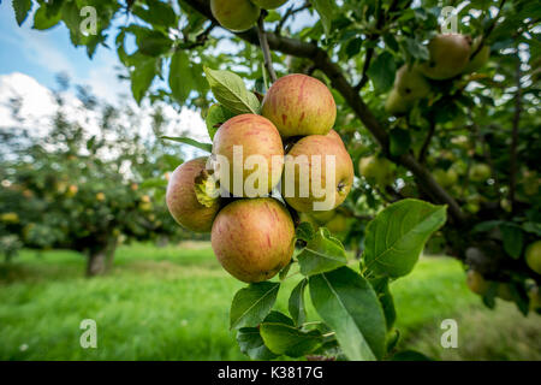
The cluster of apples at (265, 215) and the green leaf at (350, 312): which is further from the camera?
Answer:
cluster of apples
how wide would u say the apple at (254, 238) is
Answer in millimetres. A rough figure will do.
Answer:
71
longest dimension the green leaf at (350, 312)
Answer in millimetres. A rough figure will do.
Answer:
67
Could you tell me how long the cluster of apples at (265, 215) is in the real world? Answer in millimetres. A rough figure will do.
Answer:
168
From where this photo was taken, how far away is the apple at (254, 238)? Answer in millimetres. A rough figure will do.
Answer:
288
